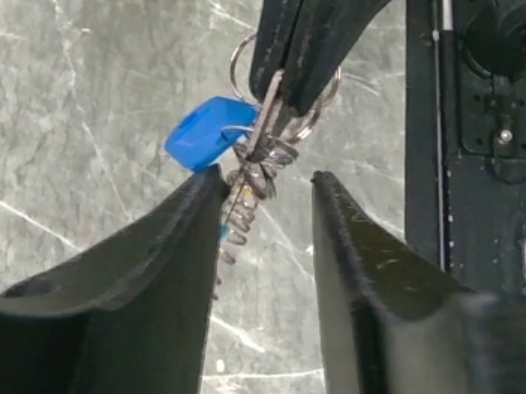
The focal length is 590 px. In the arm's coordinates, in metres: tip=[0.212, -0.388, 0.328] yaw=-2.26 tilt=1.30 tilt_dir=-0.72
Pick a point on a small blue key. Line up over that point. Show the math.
Small blue key: pixel (198, 141)
Where the gripper would land: (265, 181)
Offset right in the picture ≈ -0.017 m
Offset up in the picture ≈ 0.003 m
Picture right, in the arm's axes = (cos(yaw), sin(yaw)) = (cos(-2.26), sin(-2.26)) = (-0.636, -0.772)
Picture up, in the arm's axes = (-sin(yaw), cos(yaw)) = (0.772, -0.636)
Move = offset right * picture right + offset up * picture up = -0.017 * (-0.636, -0.772) + 0.003 * (0.772, -0.636) = (0.013, 0.011) m
Target = tip + move = (0.212, -0.388) + (0.013, 0.011) = (0.225, -0.377) m
Distance to move = sqrt(0.013^2 + 0.011^2) = 0.017 m
Lined up before the move (within 0.02 m)? 0.017 < 0.02, so yes
